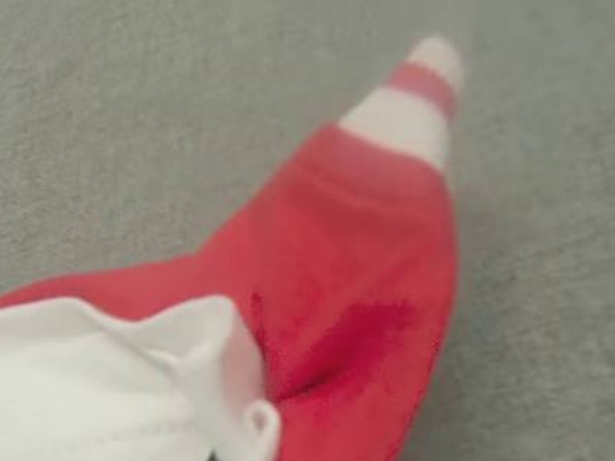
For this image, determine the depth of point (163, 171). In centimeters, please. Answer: 13.8 cm.
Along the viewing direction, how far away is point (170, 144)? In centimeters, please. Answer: Roughly 14.2 cm from the viewpoint.
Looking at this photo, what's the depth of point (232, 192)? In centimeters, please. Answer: It's about 12.7 cm away.
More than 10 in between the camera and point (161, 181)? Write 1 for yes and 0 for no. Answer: 0
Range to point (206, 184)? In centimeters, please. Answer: Looks like 13.0 cm.
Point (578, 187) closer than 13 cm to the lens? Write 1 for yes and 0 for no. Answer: 1
